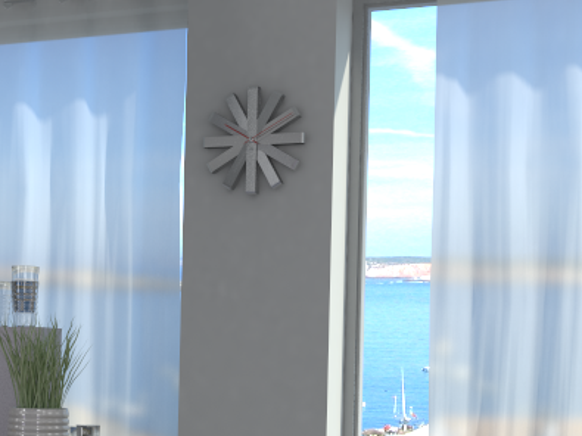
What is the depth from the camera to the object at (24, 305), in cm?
338.8
